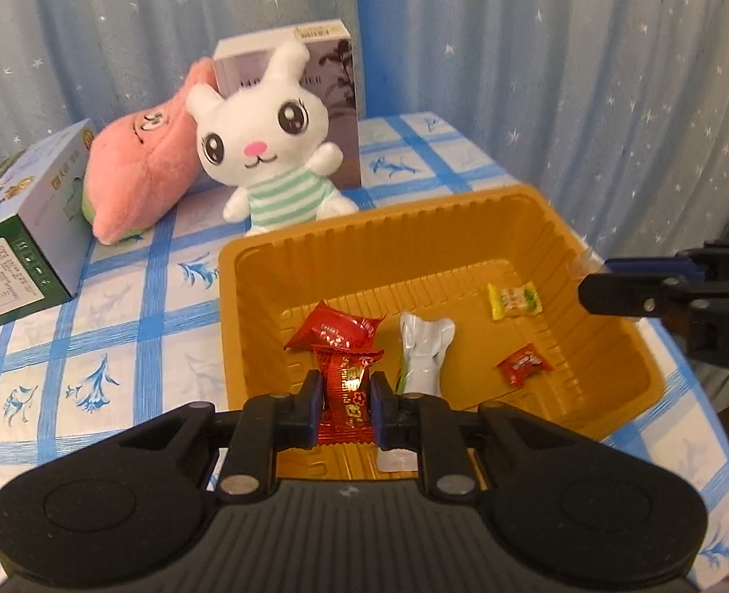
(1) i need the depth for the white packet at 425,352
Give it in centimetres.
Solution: Roughly 25.1 centimetres
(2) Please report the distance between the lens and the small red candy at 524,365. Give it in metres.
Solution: Roughly 0.253 metres
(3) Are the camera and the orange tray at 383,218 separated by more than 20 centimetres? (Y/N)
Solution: Y
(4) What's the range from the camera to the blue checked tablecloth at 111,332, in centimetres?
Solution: Roughly 29.8 centimetres
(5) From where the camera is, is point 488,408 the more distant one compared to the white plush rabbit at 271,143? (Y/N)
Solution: N
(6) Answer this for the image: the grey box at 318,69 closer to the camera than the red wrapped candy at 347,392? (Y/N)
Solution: N
